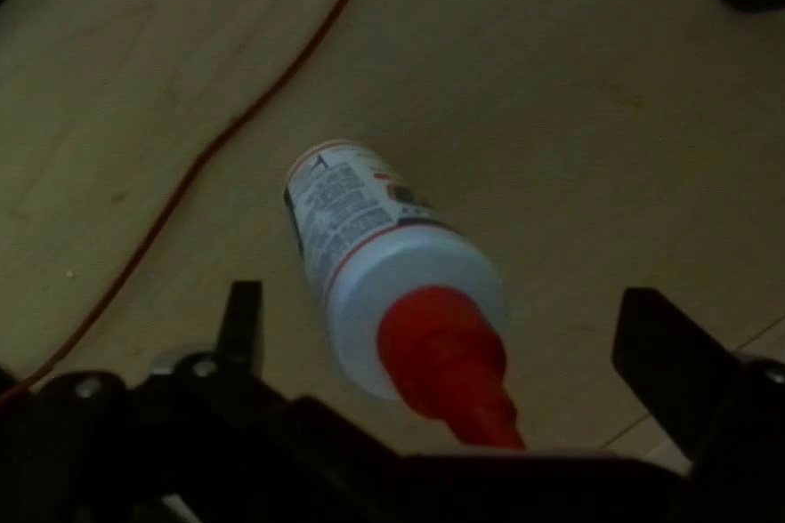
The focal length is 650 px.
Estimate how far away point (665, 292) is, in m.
0.28
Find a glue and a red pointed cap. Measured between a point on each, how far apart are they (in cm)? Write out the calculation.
Glue: pixel (406, 283), depth: about 14.8 cm
Red pointed cap: pixel (437, 338), depth: about 13.4 cm
Gap in the image plane: about 1.1 cm
Depth gap = 14.8 - 13.4 = 1.4 cm
Distance = sqrt(gap in the image plane^2 + depth gap^2) = sqrt(1.1^2 + 1.4^2) = 1.8 cm
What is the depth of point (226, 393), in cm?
10.7
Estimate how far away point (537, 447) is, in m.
0.31
